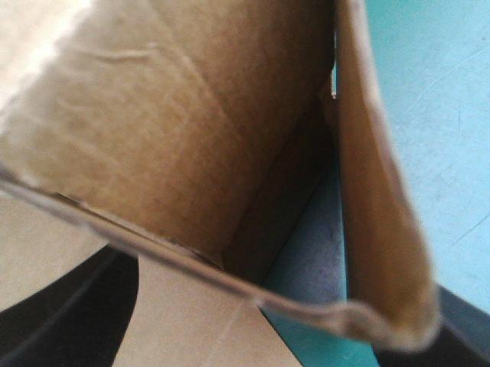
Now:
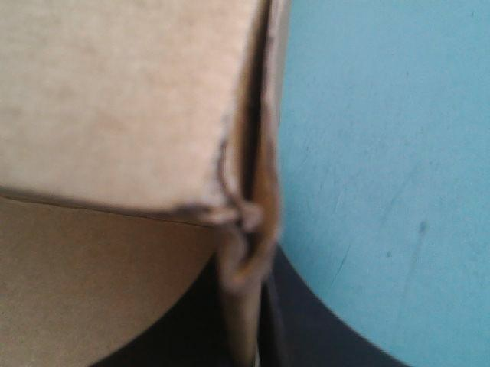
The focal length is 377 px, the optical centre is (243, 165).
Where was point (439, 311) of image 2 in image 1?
out of view
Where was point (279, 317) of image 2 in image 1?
on the gripper
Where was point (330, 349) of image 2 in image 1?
on the gripper
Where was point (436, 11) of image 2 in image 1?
out of view
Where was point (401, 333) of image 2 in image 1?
out of view
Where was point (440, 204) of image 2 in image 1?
out of view
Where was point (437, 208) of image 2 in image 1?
out of view
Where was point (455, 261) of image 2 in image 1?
out of view
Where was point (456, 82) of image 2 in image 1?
out of view
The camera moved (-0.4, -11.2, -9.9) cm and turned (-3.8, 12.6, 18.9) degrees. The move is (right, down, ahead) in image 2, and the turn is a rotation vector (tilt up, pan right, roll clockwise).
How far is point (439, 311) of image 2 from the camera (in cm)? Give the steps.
Same point in image 1: out of view, so can't triangulate
Estimated depth ~ 30.7 cm
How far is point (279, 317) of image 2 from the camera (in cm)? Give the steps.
Same point in image 1: it moves with the camera, so can't triangulate
Estimated depth ~ 7.9 cm
